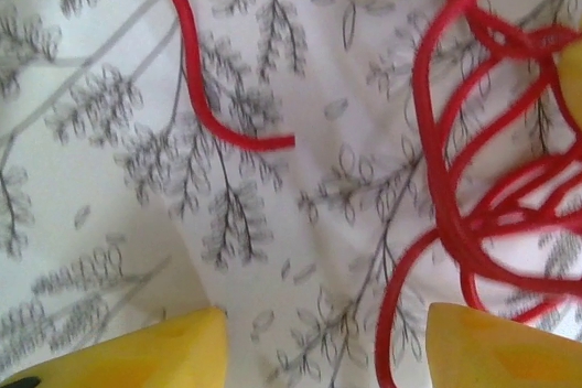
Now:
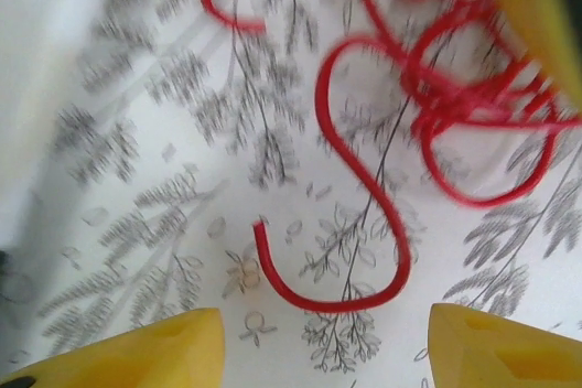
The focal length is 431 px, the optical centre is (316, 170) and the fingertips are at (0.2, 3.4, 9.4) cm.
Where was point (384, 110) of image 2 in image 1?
[390, 166]
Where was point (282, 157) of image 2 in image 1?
[249, 225]
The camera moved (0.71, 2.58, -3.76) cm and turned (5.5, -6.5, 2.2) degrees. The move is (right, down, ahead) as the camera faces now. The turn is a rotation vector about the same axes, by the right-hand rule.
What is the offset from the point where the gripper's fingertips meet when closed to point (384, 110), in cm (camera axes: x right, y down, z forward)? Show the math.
Match in image 1: (390, 166)
Lens distortion: small
Without the rotation = (390, 166) rotated by (-5.5, 6.5, -2.2) degrees = (443, 204)
Disparity in y = 204 - 110 = 94 px
Pixels from centre = 204 - 170 = 34 px
Depth = (focal length * move down - pixels from centre * move ahead) / disparity = (431 * 2.58 - 34 * (-3.76)) / 94 = (1111.98 - (-127.84)) / 94 = 1239.82 / 94 = 13.2 cm
Right of the camera = (x - centre x) * depth / focal length = (384 - 316) * 13.2 / 431 = 2.1 cm
Down from the camera = (y - centre y) * depth / focal length = (110 - 170) * 13.2 / 431 = -1.8 cm
Offset = (right, down, depth) - fingertips = (2.1, -1.8, 13.2) - (0.2, 3.4, 9.4) = (1.9, -5.2, 3.8) cm
Between the fingers? no
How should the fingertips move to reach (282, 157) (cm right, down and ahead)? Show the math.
Match in image 1: (249, 225)
Lens distortion: small
Without the rotation = (249, 225) rotated by (-5.5, 6.5, -2.2) degrees = (301, 269)
Disparity in y = 269 - 157 = 112 px
Pixels from centre = 269 - 170 = 99 px
Depth = (focal length * move down - pixels from centre * move ahead) / disparity = (431 * 2.58 - 99 * (-3.76)) / 112 = (1111.98 - (-372.24)) / 112 = 1484.22 / 112 = 13.3 cm
Right of the camera = (x - centre x) * depth / focal length = (282 - 316) * 13.3 / 431 = -1.0 cm
Down from the camera = (y - centre y) * depth / focal length = (157 - 170) * 13.3 / 431 = -0.4 cm
Offset = (right, down, depth) - fingertips = (-1.0, -0.4, 13.3) - (0.2, 3.4, 9.4) = (-1.2, -3.8, 3.9) cm
Between the fingers? no
